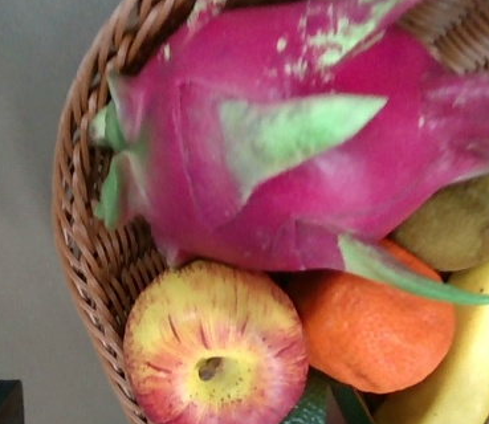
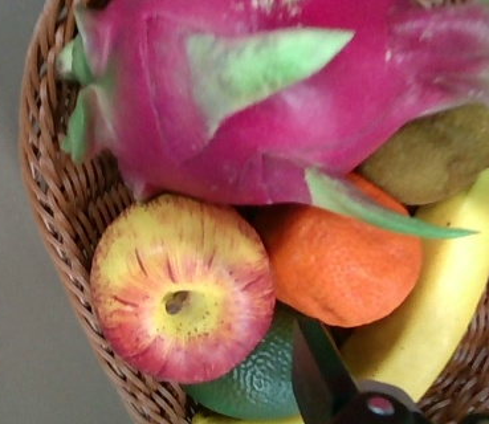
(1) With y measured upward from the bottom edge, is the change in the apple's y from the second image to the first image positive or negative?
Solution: negative
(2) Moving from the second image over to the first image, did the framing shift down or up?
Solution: up
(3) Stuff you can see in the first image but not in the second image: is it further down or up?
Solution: up
